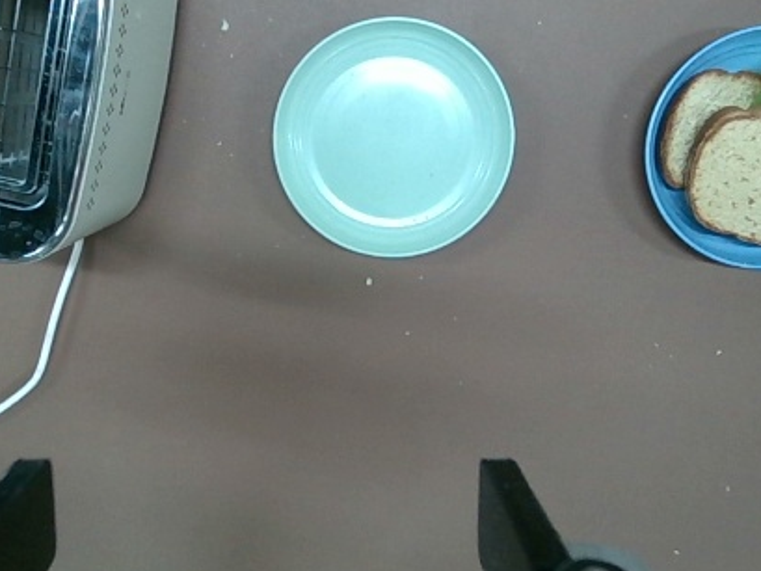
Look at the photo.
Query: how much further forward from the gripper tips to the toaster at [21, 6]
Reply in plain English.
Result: The axial distance from the jaws to the toaster at [21, 6] is 327 millimetres.
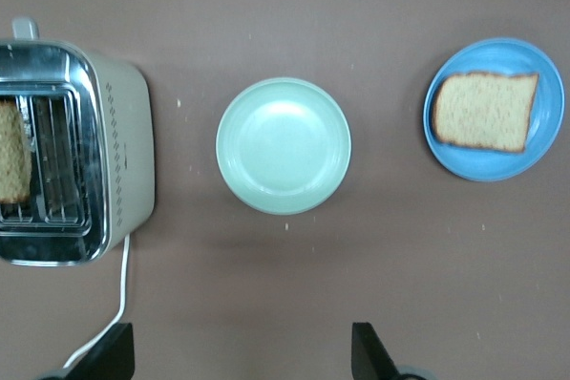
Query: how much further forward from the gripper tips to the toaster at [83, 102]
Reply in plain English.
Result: The axial distance from the jaws to the toaster at [83, 102] is 236 millimetres.
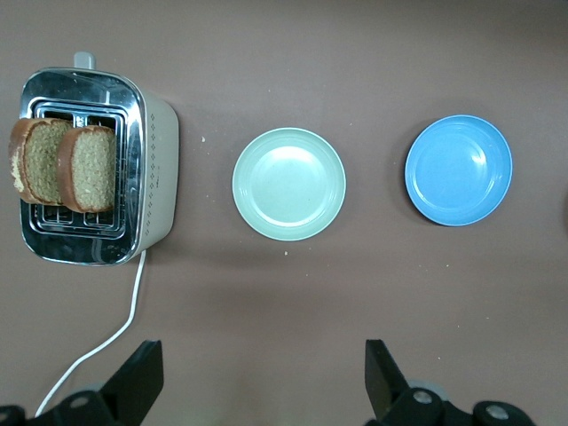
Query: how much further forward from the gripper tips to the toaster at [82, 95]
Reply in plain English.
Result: The axial distance from the jaws to the toaster at [82, 95] is 273 millimetres.
